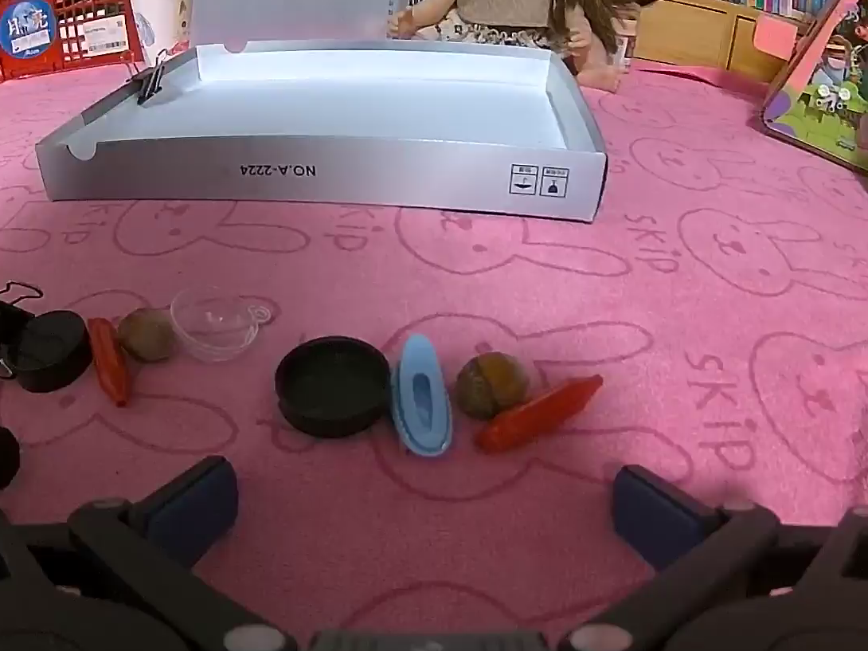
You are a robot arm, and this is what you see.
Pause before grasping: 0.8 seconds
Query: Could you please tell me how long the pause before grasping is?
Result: The pause before grasping is 0.8 seconds.
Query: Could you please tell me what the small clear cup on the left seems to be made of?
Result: Transparent plastic
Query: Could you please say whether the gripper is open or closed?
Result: It is open.
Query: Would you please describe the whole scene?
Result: Several small objects, including round black pieces, reddish-orange pointed items, brownish rounded items, a clear cup and a light blue boat-shaped piece, lie on a pink cloth with rabbit drawings. Behind them is a shallow white box, with a red basket and part of a doll-like figure further back. Dark gripper parts are visible along the bottom edge.
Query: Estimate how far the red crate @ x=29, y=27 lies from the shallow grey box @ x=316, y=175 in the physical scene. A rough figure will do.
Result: I'd say 59 cm.
